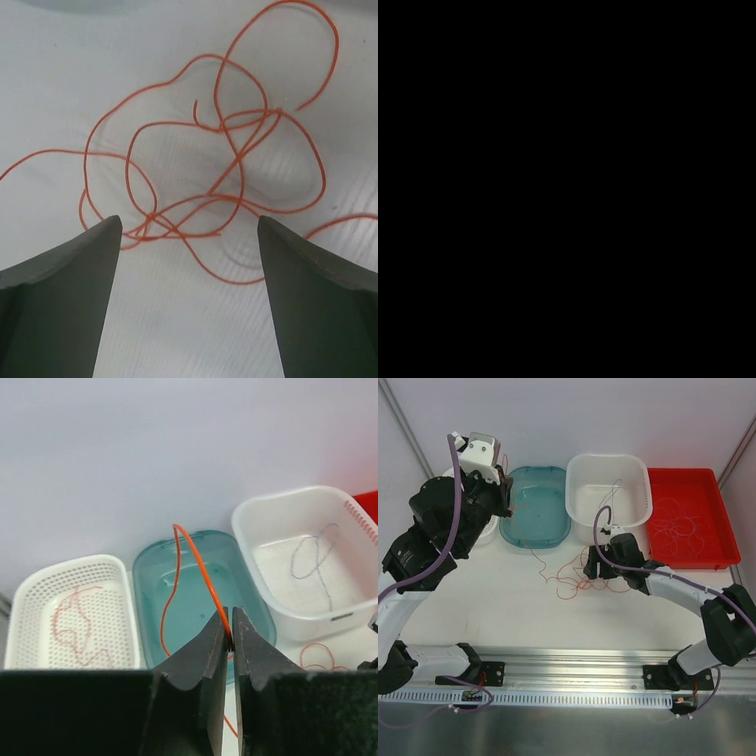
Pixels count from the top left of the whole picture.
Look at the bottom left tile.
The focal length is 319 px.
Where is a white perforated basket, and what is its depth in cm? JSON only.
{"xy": [69, 614], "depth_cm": 75.5}
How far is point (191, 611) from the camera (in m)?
0.74
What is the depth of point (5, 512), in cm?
61.3
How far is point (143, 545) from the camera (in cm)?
76.8
